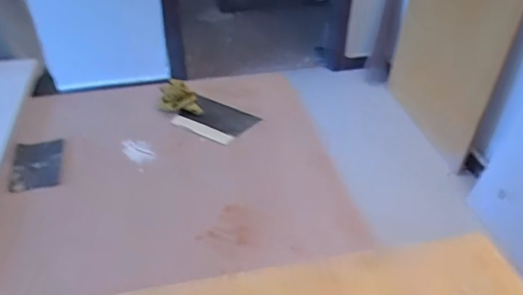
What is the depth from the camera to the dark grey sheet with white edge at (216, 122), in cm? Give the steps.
Edges: (171, 121), (261, 119)
Real size across the line of sight ≈ 16.5 cm
Apparent size = √((261 - 171)² + (121 - 119)²) = 90 px
Focal length ≈ 460 px
Depth = focal length · real size / apparent size = 460 · 16.5 / 90 = 84.3 cm
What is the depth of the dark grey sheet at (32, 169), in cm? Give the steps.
Edges: (12, 165), (61, 165)
Real size across the line of sight ≈ 7.8 cm
Apparent size = 61 - 12 = 49 px
Depth = focal length · real size / apparent size = 460 · 7.8 / 49 = 73.2 cm
